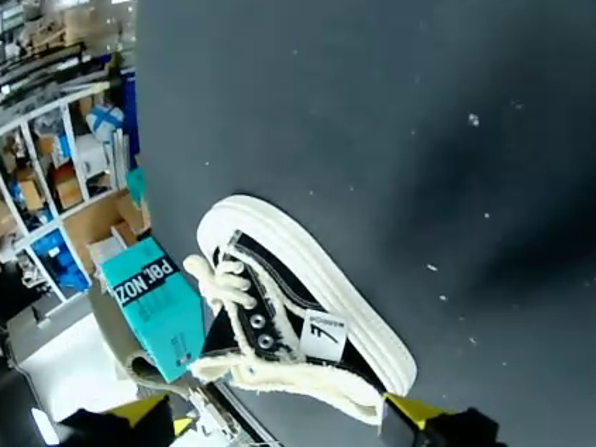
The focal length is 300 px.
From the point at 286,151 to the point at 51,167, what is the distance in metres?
2.96

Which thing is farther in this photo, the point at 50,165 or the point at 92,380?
the point at 92,380

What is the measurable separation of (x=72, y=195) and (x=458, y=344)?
3067 mm

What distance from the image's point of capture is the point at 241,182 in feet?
0.98

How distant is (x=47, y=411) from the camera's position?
218.8 cm

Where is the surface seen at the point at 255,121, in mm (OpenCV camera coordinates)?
(-34, -89, 245)

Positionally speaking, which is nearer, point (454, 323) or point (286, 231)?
point (454, 323)

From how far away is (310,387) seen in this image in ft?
0.82

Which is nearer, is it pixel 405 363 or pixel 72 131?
pixel 405 363

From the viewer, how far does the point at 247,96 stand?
24.0 cm

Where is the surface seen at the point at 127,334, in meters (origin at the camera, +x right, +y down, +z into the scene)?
(-1.138, 0.699, 1.628)

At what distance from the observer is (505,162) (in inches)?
4.88

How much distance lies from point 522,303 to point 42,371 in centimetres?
465.6

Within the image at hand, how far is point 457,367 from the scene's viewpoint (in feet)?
0.61

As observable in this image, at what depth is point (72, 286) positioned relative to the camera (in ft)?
9.65

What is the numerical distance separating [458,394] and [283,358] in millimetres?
154

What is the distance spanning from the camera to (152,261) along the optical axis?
0.59 meters

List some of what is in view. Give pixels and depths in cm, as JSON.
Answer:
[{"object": "shoe", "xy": [289, 322], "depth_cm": 21.8}]
